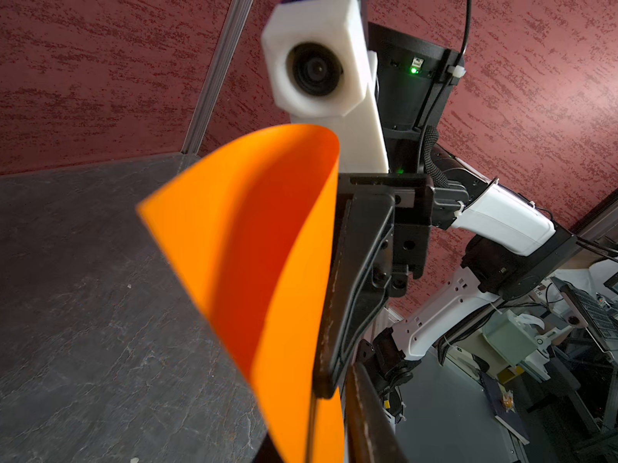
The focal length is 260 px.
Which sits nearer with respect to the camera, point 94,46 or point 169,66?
point 94,46

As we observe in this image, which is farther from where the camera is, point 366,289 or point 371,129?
point 366,289

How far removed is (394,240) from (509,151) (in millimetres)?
664

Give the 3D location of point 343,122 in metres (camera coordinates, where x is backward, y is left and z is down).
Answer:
(-0.114, -0.016, -0.046)

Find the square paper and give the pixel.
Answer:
[250, 249]

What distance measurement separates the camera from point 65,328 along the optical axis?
387 millimetres

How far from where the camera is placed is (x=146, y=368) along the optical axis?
40.0 centimetres

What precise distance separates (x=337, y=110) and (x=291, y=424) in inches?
3.98

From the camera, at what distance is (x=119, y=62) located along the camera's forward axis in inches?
21.96

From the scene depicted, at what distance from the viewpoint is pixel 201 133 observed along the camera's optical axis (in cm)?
86.5

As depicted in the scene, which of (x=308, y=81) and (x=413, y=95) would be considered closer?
(x=308, y=81)

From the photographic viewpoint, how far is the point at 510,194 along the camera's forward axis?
278mm

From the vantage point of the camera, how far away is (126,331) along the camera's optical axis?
42.2 cm

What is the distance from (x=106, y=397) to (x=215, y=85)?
2.438 ft

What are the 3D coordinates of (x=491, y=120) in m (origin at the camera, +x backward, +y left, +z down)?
(-0.596, -0.446, -0.254)

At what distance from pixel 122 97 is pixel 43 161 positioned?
194mm

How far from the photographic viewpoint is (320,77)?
99 millimetres

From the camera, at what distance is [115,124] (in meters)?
0.64
